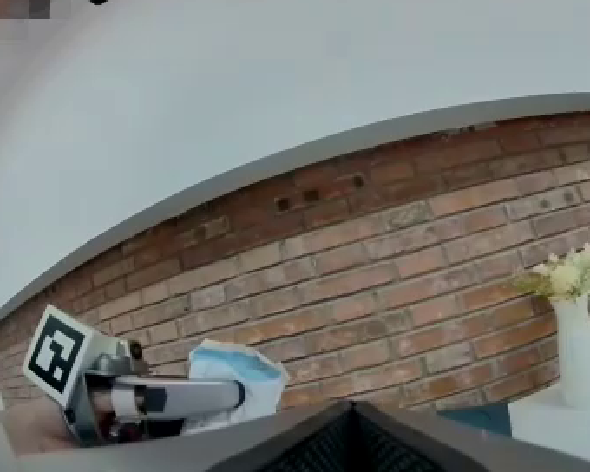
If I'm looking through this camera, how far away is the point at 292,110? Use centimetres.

55.6 centimetres

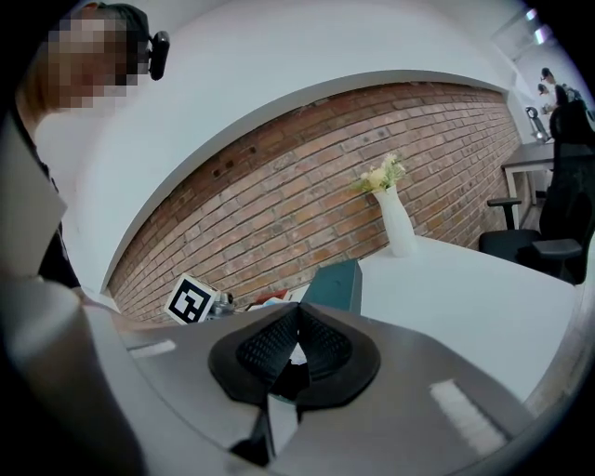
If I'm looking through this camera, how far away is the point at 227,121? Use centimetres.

38.0 centimetres

